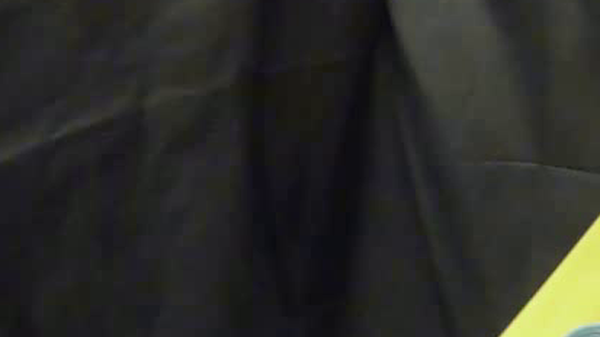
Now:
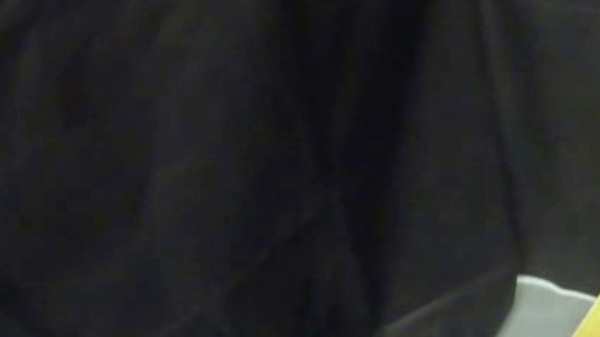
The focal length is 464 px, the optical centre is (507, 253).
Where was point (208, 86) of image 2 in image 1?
[201, 241]
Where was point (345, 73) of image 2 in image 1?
[301, 230]
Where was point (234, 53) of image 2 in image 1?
[219, 217]
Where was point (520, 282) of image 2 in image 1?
out of view
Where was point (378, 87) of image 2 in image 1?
[328, 240]
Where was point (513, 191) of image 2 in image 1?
[453, 318]
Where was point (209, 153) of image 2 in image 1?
[203, 290]
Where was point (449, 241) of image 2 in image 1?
out of view
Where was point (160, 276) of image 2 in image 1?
out of view
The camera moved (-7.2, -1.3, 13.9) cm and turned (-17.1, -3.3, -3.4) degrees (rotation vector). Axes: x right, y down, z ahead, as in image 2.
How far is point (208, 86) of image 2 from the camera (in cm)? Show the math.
Same point in image 1: (201, 241)
Lens distortion: too large to triangulate
Estimated depth ~ 30.2 cm
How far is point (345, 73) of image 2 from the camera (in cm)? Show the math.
Same point in image 1: (301, 230)
Lens distortion: too large to triangulate
Estimated depth ~ 43.6 cm
